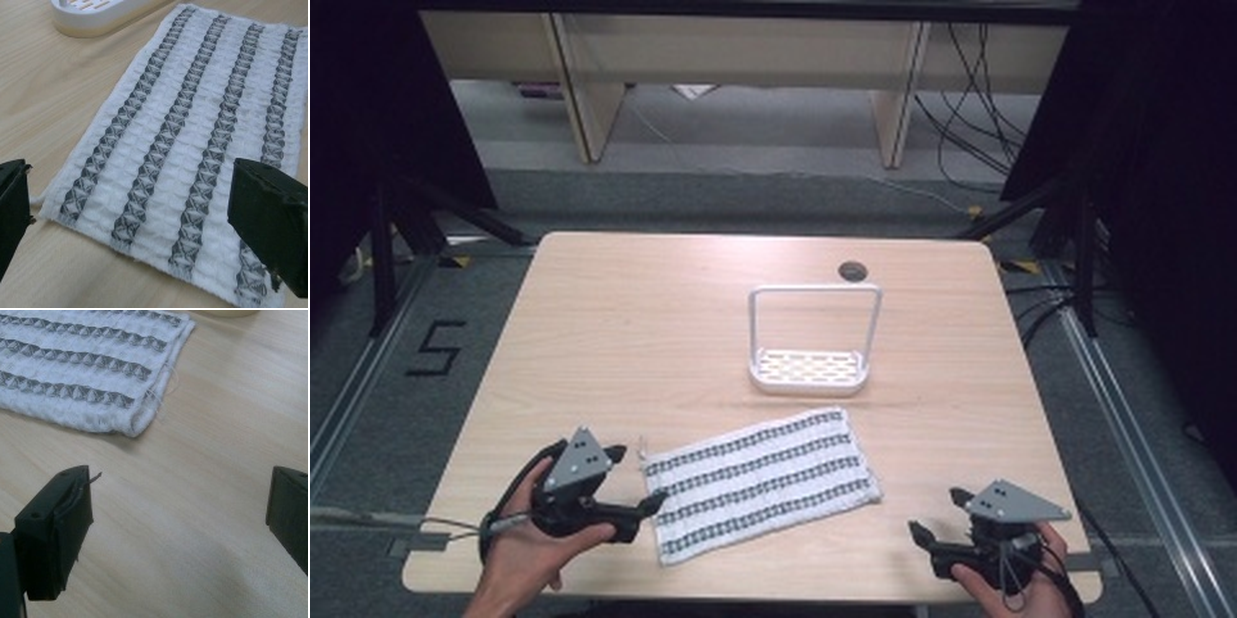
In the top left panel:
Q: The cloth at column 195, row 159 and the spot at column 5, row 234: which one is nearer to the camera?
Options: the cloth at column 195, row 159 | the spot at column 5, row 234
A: the spot at column 5, row 234
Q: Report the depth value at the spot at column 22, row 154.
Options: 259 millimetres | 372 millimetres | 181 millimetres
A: 181 millimetres
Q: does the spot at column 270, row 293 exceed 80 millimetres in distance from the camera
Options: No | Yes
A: Yes
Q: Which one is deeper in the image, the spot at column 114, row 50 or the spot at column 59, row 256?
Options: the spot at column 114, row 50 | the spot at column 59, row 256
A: the spot at column 114, row 50
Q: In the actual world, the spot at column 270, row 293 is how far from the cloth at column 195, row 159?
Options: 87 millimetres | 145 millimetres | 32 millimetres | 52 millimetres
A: 87 millimetres
